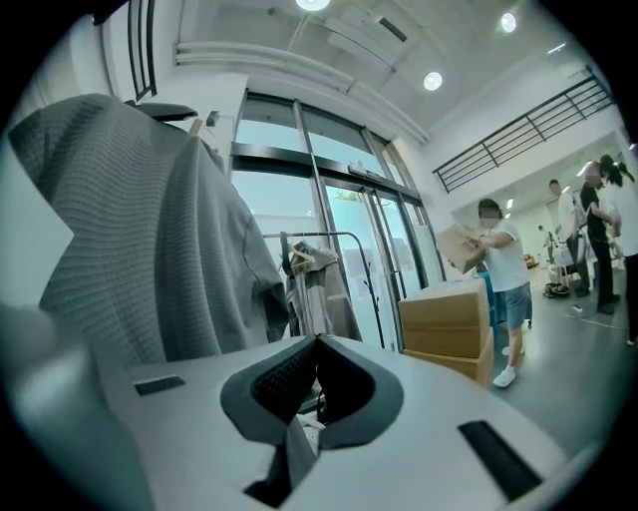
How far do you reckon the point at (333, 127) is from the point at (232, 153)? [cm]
226.2 centimeters

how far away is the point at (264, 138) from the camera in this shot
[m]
1.538 meters

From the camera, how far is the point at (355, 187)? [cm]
191.5 centimeters

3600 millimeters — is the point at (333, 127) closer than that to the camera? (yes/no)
Yes

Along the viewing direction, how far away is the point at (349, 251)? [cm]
161.5 centimeters

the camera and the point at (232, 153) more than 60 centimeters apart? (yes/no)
Yes

